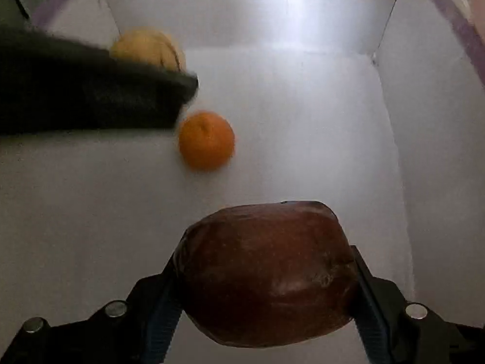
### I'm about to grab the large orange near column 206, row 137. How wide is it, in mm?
About 35 mm.

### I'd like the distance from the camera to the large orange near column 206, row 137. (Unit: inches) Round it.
About 7 in.

